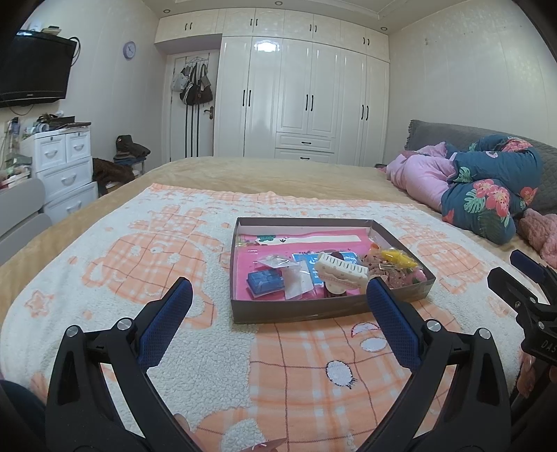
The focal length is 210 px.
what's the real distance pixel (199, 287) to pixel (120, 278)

Around 0.13 m, point to point.

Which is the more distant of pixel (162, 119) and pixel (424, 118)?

The farther one is pixel (162, 119).

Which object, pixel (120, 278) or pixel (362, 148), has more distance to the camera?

It's pixel (362, 148).

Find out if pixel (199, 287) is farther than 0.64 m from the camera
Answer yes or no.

no

